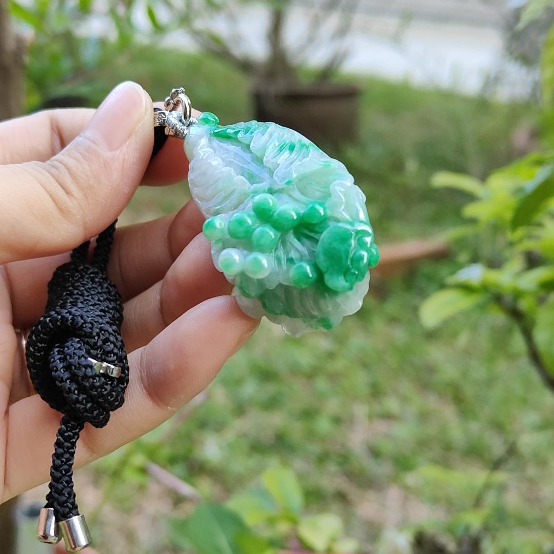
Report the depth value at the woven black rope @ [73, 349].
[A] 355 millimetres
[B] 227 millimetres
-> [B] 227 millimetres
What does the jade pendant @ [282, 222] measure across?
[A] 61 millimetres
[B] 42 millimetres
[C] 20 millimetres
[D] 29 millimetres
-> [B] 42 millimetres
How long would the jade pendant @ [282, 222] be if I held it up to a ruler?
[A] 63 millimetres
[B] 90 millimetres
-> [A] 63 millimetres
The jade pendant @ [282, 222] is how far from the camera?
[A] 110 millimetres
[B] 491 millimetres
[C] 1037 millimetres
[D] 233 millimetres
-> [D] 233 millimetres
